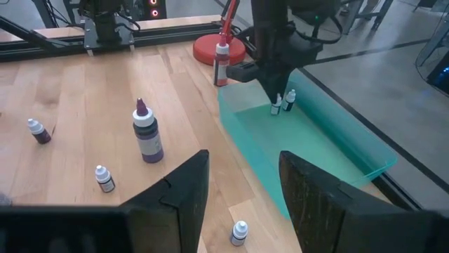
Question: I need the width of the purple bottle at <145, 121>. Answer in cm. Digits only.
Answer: 3.1

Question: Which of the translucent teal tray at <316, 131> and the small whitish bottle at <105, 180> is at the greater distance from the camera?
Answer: translucent teal tray

